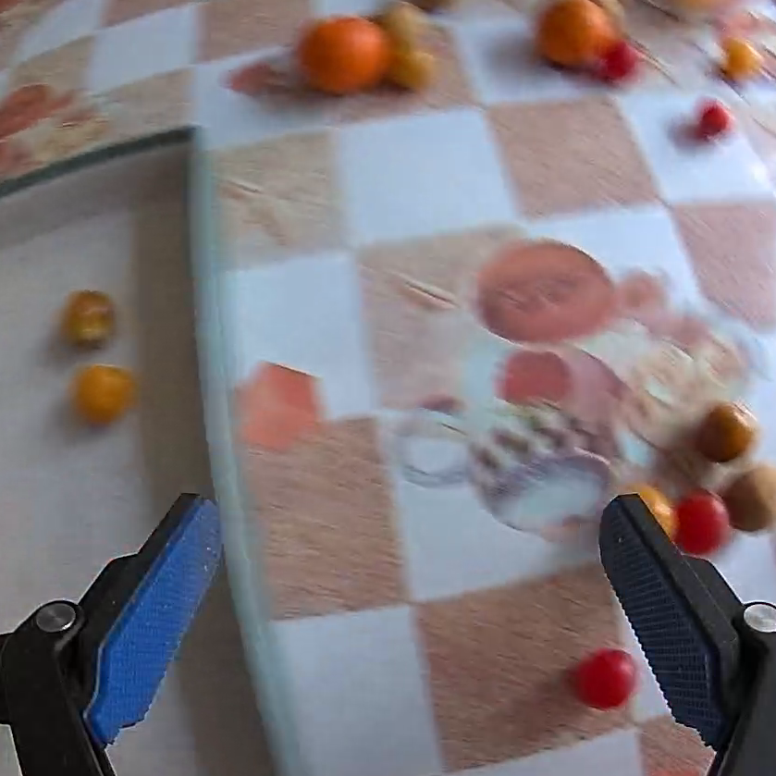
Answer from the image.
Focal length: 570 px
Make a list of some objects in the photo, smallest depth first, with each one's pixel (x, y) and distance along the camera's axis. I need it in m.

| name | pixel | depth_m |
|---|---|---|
| red cherry tomato | [606, 679] | 0.143 |
| red cherry tomato | [704, 523] | 0.158 |
| yellow cherry tomato | [661, 509] | 0.163 |
| yellow cherry tomato | [101, 394] | 0.170 |
| red cherry tomato | [714, 120] | 0.218 |
| red cherry tomato | [622, 60] | 0.229 |
| yellow cherry tomato | [742, 61] | 0.236 |

